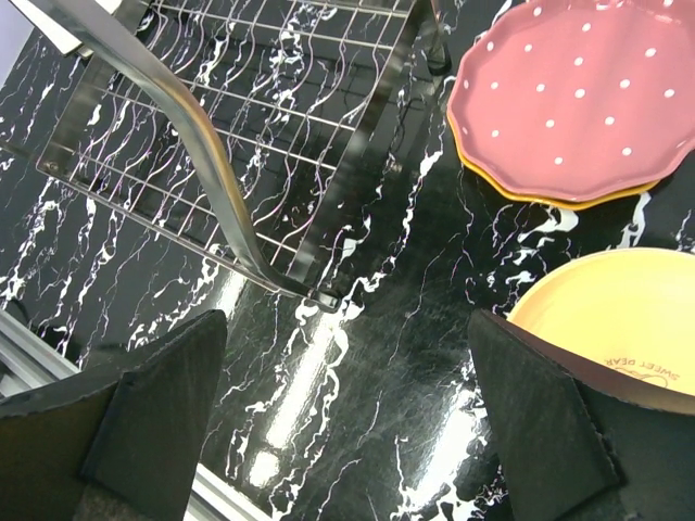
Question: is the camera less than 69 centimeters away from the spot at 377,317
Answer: yep

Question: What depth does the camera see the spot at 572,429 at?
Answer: 8.0 centimeters

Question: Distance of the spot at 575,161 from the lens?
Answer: 32.8 centimeters

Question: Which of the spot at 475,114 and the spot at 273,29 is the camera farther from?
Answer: the spot at 273,29

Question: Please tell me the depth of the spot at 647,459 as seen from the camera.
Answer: 6.0 centimeters

